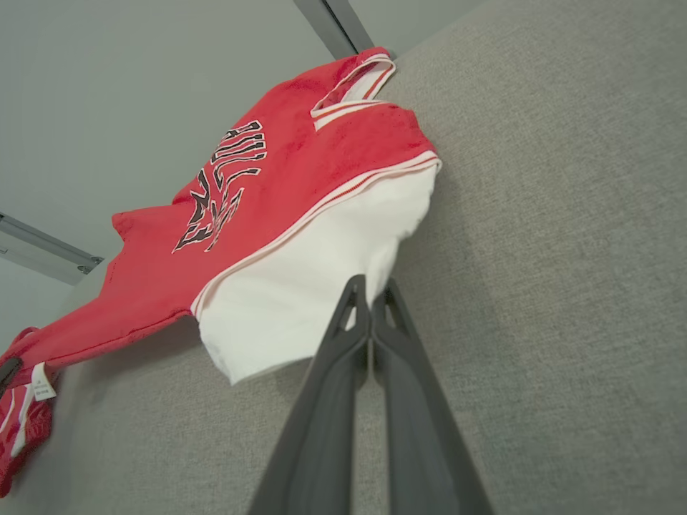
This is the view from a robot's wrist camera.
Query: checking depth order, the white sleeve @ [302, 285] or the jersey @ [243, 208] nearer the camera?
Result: white sleeve
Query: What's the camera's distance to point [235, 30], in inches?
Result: 24
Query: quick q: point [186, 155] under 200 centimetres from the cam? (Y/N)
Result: Y
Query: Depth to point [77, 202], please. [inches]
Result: 37
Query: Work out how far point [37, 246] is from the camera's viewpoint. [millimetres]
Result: 1010
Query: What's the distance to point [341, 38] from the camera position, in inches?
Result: 25
